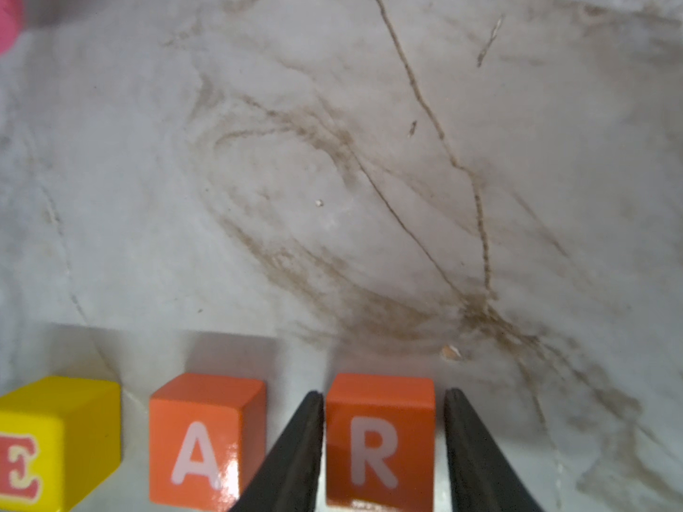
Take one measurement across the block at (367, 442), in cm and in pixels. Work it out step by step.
Actual span ≈ 2.9 cm
Opposite edges: (326, 441), (434, 444)
Apparent span = √((434 − 326)² + (444 − 441)²) = 108 px
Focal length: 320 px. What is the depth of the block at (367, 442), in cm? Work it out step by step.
Depth = focal length × actual span ÷ apparent span = 320 × 2.9 ÷ 108 = 8.6 cm
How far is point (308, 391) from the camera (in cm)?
10.3
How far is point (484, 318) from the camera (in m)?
0.10
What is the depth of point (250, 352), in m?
0.10
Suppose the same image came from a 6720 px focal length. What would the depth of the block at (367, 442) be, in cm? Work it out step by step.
Depth = focal length × actual span ÷ apparent span = 6720 × 2.9 ÷ 108 = 180.4 cm
